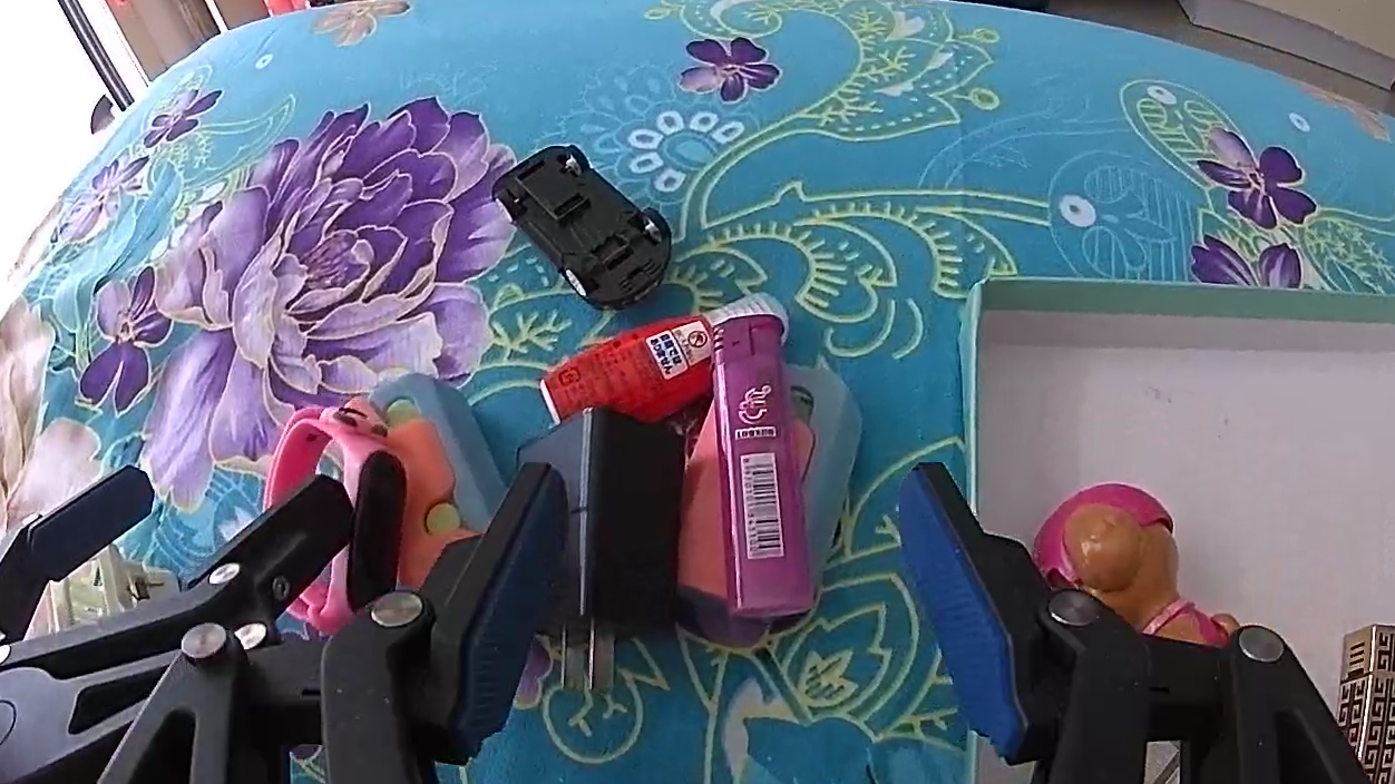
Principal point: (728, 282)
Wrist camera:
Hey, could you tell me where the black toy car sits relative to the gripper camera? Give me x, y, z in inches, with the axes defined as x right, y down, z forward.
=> (-1.5, -0.7, 8.5)
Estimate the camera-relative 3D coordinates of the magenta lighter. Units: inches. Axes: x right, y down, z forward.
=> (0.3, 1.8, 6.1)
